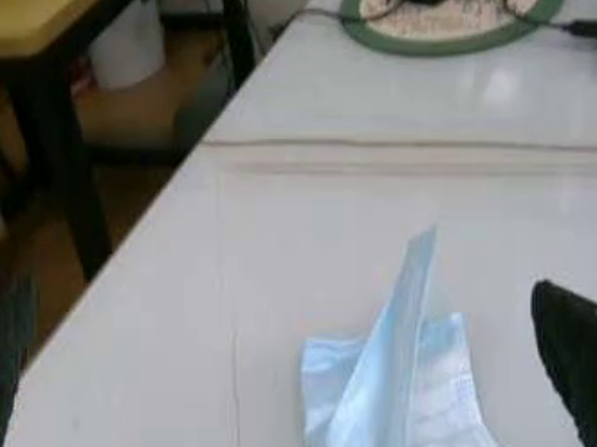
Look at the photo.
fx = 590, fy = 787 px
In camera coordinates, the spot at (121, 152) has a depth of 211.4 cm.
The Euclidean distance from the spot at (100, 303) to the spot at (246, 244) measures 10.5 cm.
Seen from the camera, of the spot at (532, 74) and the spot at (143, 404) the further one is the spot at (532, 74).
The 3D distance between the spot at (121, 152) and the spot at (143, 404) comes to 190.2 cm.
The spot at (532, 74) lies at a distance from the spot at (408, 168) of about 13.5 cm.
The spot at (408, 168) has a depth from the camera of 43.6 cm.
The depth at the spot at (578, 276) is 34.5 cm.
